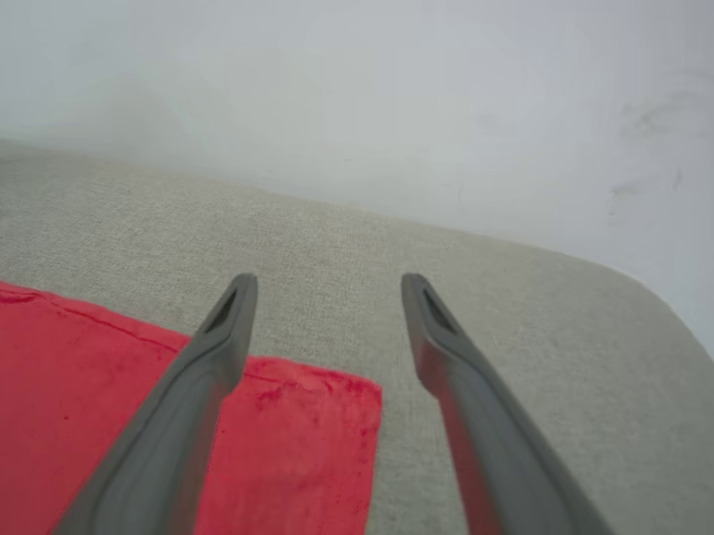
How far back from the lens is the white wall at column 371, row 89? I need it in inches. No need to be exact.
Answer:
18 in
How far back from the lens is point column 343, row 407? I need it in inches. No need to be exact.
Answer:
7 in
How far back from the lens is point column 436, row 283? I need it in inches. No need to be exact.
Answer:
11 in
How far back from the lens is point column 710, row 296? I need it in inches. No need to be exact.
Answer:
23 in
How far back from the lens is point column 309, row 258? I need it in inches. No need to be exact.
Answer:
11 in
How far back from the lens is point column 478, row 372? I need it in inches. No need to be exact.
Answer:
3 in
